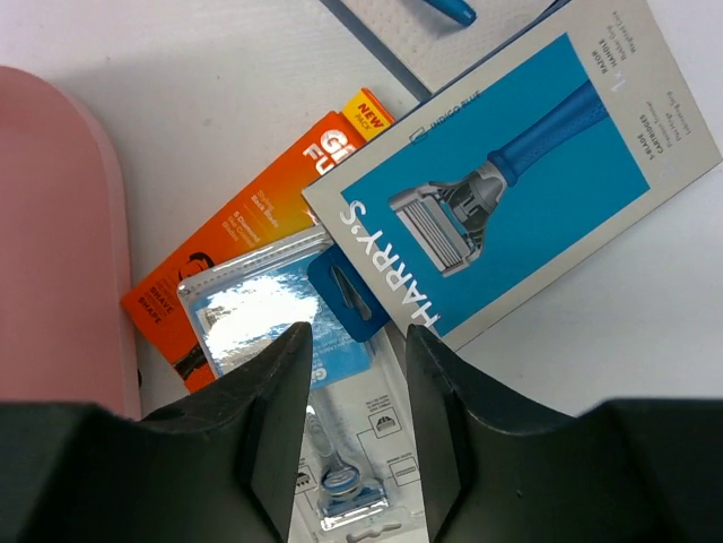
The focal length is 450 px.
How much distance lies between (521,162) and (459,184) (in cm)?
3.2

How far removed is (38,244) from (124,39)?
0.149m

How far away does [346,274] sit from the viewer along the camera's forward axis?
22.4 cm

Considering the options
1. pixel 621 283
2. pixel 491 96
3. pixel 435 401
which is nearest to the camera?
pixel 435 401

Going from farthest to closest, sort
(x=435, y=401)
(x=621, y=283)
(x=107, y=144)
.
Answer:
(x=107, y=144) > (x=621, y=283) > (x=435, y=401)

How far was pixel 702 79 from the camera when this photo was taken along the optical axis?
0.838 feet

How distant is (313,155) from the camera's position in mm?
258

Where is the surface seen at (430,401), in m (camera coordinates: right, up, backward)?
(0.015, -0.027, -0.093)

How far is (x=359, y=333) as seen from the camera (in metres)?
0.229

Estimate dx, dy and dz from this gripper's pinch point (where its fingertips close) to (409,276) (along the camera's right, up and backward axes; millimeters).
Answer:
(27, 16, -68)

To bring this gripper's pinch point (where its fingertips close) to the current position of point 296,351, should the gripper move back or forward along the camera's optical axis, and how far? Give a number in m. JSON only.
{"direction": "back", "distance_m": 0.030}

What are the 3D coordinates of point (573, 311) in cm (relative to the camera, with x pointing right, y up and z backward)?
(12.9, -2.5, -26.6)

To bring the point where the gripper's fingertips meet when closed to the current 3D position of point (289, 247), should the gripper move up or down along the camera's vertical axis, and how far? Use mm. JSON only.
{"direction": "up", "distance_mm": 31}

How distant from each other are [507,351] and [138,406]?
23.5cm

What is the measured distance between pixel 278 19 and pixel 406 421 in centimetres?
26.4

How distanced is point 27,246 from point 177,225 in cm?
9.3

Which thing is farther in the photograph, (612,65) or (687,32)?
(687,32)

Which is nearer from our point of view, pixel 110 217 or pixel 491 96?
pixel 491 96

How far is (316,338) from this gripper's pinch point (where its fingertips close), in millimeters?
90

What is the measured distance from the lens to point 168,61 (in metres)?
0.295

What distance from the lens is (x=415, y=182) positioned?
0.690 feet

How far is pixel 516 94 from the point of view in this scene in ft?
0.683

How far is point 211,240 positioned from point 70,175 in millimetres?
103

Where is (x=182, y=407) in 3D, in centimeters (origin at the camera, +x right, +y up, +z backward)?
(-3.1, -2.4, -7.8)

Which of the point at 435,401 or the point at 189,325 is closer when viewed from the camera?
the point at 435,401

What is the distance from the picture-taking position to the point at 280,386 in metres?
0.097

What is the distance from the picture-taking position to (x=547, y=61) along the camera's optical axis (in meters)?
0.207
